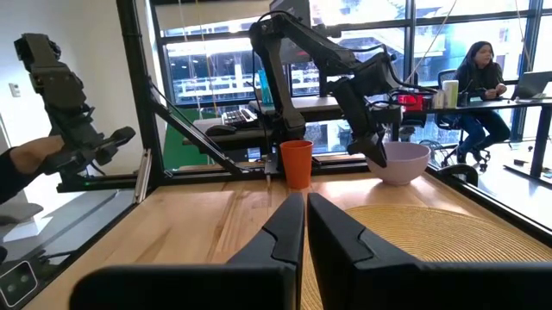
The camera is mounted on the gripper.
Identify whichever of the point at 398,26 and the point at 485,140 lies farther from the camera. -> Farther: the point at 398,26
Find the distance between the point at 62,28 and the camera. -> Depth: 276 cm.
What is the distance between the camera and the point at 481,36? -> The camera is 341 cm from the point at 481,36.
